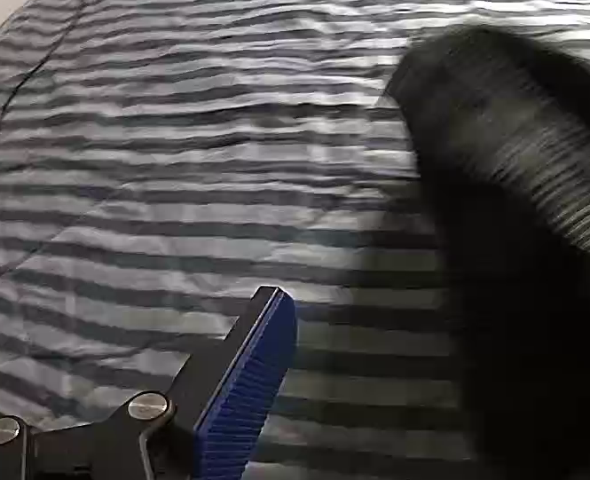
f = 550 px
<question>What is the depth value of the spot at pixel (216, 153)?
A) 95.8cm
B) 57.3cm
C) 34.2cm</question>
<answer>C)</answer>
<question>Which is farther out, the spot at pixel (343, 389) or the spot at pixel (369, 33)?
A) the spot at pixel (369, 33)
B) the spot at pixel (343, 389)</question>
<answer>A)</answer>
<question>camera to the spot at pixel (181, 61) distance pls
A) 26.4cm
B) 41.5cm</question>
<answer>B)</answer>
